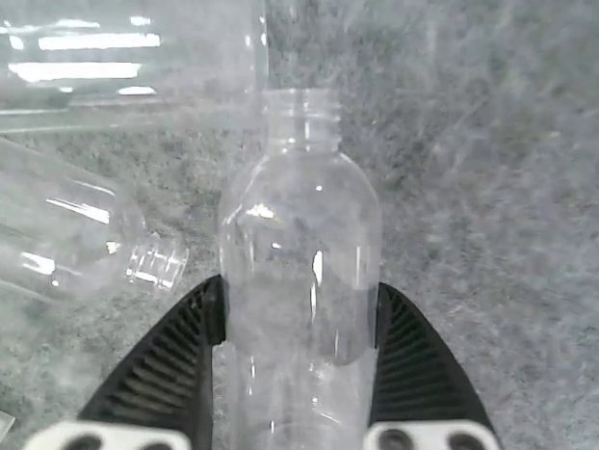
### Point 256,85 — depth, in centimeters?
14.5 cm

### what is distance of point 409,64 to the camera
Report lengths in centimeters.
14.2 cm

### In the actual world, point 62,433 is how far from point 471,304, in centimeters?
14.4 cm

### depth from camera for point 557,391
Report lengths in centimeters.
18.2 cm

